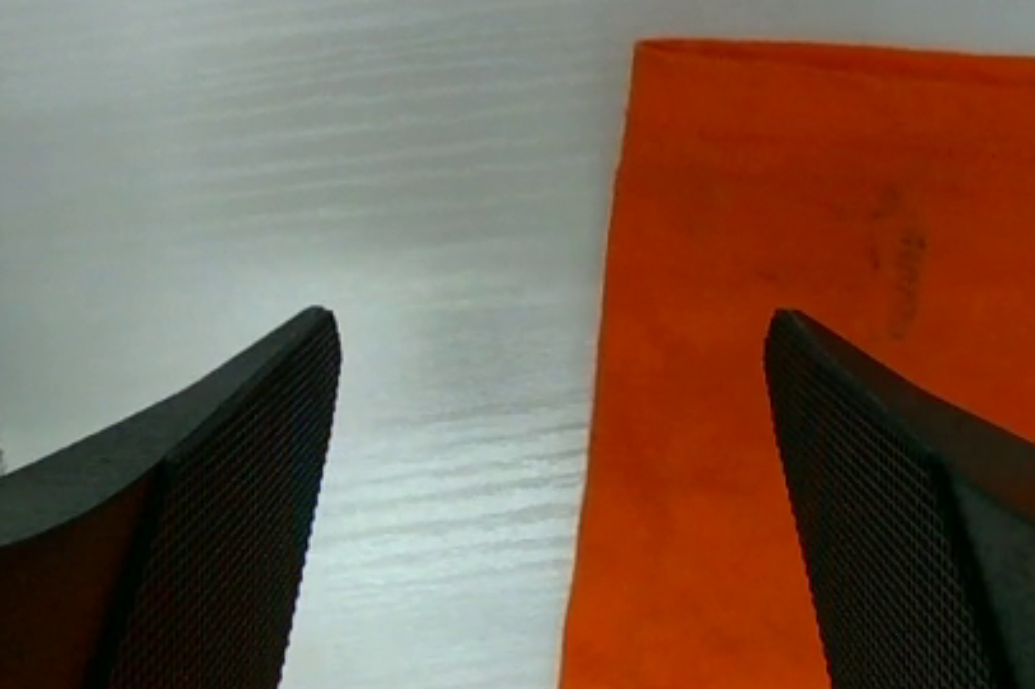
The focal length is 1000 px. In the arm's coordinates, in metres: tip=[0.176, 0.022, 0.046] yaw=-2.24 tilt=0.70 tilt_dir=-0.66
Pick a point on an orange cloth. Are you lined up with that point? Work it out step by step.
Orange cloth: pixel (1010, 225)
Spot straight below the gripper: (550, 286)
Error right in the image: about 0.083 m
Error up in the image: about 0.012 m
Image right, in the arm's axes = (cos(yaw), sin(yaw)) = (cos(-2.24), sin(-2.24)) = (-0.620, -0.784)
Image up, in the arm's axes = (-sin(yaw), cos(yaw)) = (0.784, -0.620)
Move = error right * image right + error up * image up = 0.083 * (-0.620, -0.784) + 0.012 * (0.784, -0.620) = (-0.042, -0.073) m
Goal = tip + move = (0.176, 0.022) + (-0.042, -0.073) = (0.134, -0.051) m
Length of the move = sqrt((-0.042)^2 + (-0.073)^2) = 0.084 m
Lined up (within 0.02 m)? 0.084 >= 0.02, so no
